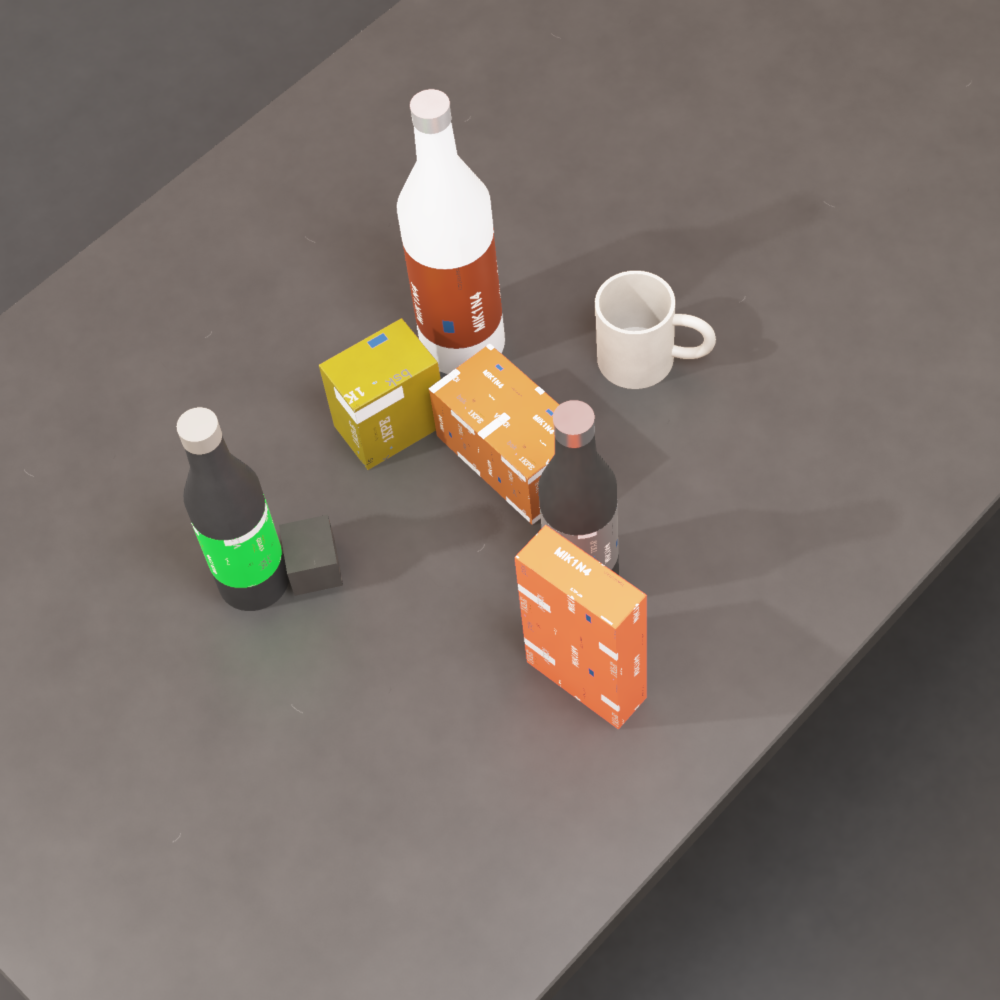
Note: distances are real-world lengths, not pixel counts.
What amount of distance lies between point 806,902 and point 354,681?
75.5 cm

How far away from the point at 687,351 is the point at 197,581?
1.523ft

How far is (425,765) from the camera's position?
145.1 centimetres

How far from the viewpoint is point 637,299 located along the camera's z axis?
63.87 inches

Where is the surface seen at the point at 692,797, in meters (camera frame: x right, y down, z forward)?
(0.147, 0.228, 1.422)

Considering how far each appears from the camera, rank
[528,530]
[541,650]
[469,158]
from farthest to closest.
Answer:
[469,158]
[528,530]
[541,650]

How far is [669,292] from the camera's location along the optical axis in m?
1.58

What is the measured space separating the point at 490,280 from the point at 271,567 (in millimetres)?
304

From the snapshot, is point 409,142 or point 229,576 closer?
point 229,576

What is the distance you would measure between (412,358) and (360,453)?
101mm

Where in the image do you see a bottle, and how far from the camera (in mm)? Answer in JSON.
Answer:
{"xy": [580, 487], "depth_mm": 1379}

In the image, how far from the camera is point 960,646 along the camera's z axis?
7.130 feet

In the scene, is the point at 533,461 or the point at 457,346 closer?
the point at 533,461

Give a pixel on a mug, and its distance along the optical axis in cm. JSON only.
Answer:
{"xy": [641, 312], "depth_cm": 163.7}

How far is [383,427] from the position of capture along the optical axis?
5.134 ft

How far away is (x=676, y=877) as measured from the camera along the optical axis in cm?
204.8

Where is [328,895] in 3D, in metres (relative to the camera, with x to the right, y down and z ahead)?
(-0.129, 0.298, 1.400)

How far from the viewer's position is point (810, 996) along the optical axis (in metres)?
1.97

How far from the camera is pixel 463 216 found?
148.1 centimetres
